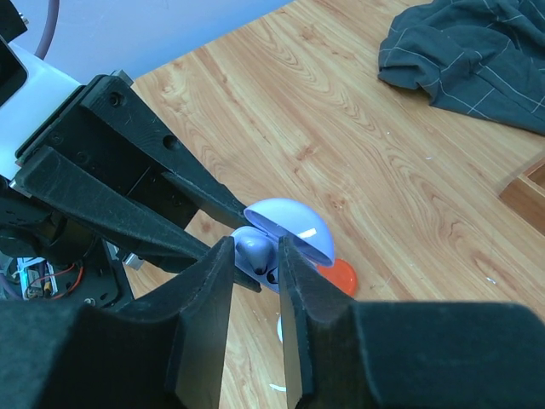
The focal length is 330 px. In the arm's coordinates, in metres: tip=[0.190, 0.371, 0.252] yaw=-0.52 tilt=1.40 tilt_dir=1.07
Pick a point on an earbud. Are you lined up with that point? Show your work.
Earbud: at (256, 249)
Where the gripper would land, going straight down: (257, 250)
Gap right in the image: about 0.000 m
Gap up in the image: about 0.000 m
Image right, in the arm's axes = (cos(yaw), sin(yaw)) = (cos(-0.52), sin(-0.52)) = (0.868, -0.497)
Image up, in the arm's axes = (-sin(yaw), cos(yaw)) = (0.497, 0.868)
Move = gap right * image right + gap up * image up = 0.000 * (0.868, -0.497) + 0.000 * (0.497, 0.868) = (0.000, 0.000) m
New position = tip + move = (0.190, 0.371) + (0.000, 0.000) = (0.190, 0.371) m
Length of the move = sqrt(0.000^2 + 0.000^2) = 0.000 m
Lined up (within 0.02 m)? 0.000 < 0.02, so yes
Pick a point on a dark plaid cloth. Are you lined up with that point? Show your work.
Dark plaid cloth: at (473, 53)
Where the gripper would land, going straight down: (257, 250)
Gap right in the image: about 0.255 m
Gap up in the image: about 0.330 m
Image right, in the arm's axes = (cos(yaw), sin(yaw)) = (cos(-0.52), sin(-0.52)) = (0.868, -0.497)
Image up, in the arm's axes = (-sin(yaw), cos(yaw)) = (0.497, 0.868)
Move = gap right * image right + gap up * image up = 0.255 * (0.868, -0.497) + 0.330 * (0.497, 0.868) = (0.385, 0.160) m
New position = tip + move = (0.190, 0.371) + (0.385, 0.160) = (0.575, 0.531) m
Length of the move = sqrt(0.385^2 + 0.160^2) = 0.417 m
Lined up (within 0.02 m)? 0.417 >= 0.02, so no
